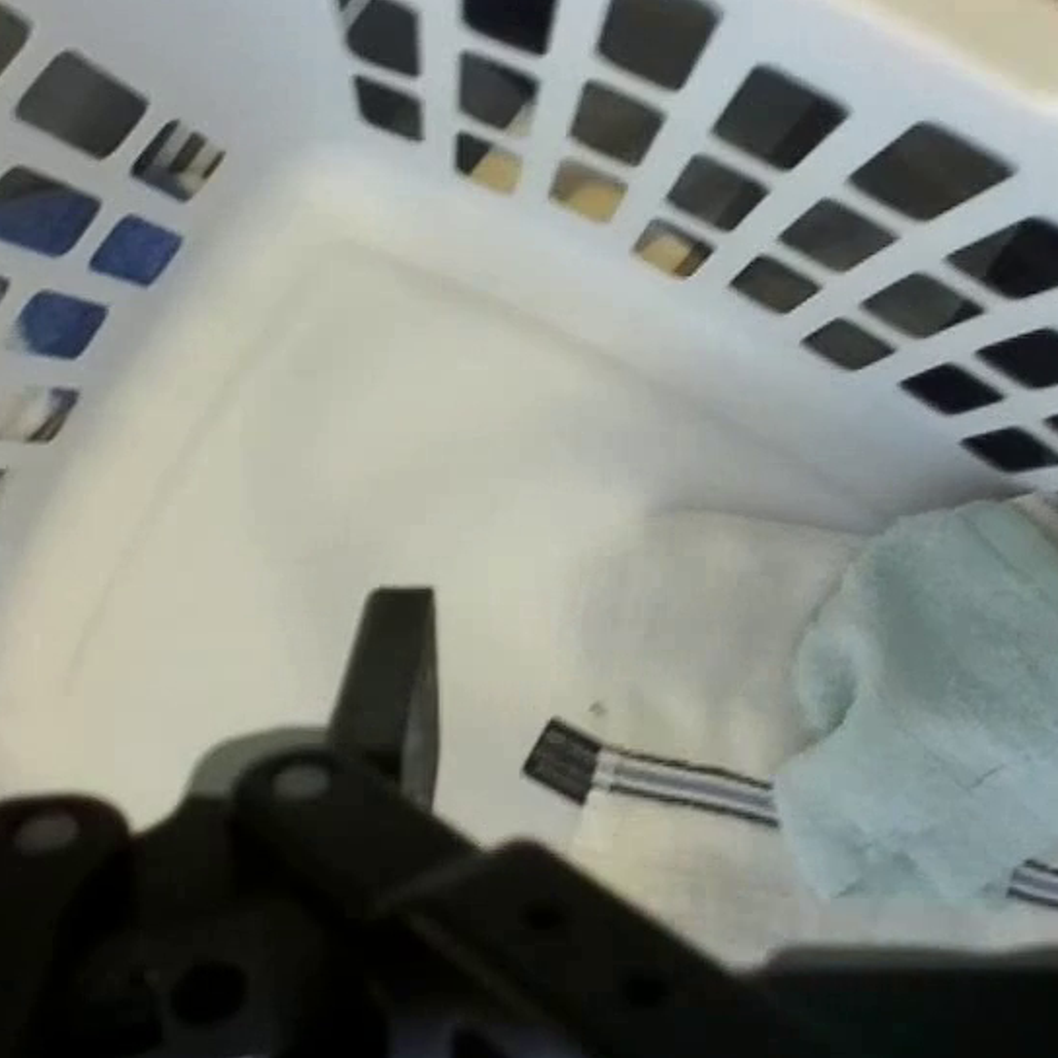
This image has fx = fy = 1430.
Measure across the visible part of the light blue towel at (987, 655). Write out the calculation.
Physical span ≈ 13.8 cm
Edge pixels: (987, 504), (987, 899)
Span in the image = 899 - 504 = 395 px
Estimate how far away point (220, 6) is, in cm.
37.5
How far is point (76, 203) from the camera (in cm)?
41.6
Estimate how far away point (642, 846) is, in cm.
51.9
